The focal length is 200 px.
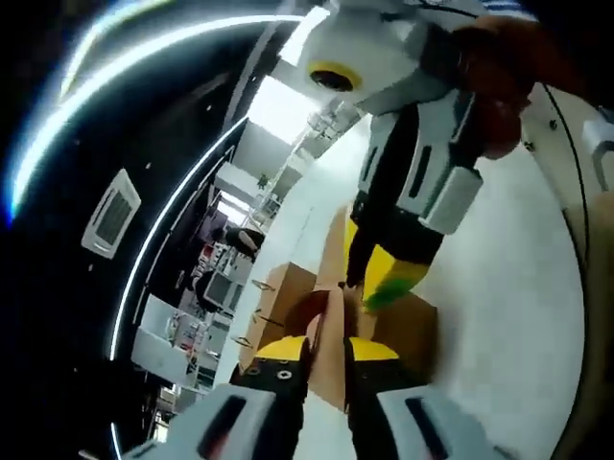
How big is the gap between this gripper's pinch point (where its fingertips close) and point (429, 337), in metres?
0.116

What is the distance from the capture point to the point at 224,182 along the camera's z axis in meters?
5.287

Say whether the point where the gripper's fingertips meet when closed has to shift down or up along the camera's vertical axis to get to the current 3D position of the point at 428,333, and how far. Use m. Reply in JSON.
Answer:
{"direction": "down", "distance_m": 0.032}

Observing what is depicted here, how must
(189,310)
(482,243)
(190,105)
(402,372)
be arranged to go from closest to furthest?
1. (402,372)
2. (482,243)
3. (190,105)
4. (189,310)

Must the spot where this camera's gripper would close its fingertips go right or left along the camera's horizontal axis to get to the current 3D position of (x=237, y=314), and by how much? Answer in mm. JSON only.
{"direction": "left", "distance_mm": 435}

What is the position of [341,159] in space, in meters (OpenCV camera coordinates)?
(0.070, -0.324, 0.703)

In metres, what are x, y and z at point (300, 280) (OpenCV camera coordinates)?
(-0.034, 0.054, 0.320)

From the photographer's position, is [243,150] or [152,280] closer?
[152,280]

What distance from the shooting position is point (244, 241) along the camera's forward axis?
7.753ft

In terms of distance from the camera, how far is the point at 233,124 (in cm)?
396.7

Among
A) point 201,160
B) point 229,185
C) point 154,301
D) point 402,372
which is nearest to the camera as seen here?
point 402,372

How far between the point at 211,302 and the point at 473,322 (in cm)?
274.4

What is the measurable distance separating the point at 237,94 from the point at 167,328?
480.0 cm

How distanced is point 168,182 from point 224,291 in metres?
2.298

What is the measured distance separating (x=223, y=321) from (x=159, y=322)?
145.6 centimetres

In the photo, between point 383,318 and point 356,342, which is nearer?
point 356,342

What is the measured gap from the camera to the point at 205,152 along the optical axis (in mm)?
3527

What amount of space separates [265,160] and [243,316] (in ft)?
17.623

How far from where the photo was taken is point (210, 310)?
91.77 inches

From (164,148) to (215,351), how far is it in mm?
3141

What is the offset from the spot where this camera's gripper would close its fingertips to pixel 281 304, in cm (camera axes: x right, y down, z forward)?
(-5.8, 3.6, 16.6)

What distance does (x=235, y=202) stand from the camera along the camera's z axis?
5756mm

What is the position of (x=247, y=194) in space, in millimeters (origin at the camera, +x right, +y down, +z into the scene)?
(-2203, -1540, 5507)

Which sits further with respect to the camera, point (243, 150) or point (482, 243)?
point (243, 150)

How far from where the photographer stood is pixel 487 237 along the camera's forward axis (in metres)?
0.155

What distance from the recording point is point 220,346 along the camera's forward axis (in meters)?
2.490

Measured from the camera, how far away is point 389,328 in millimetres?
132
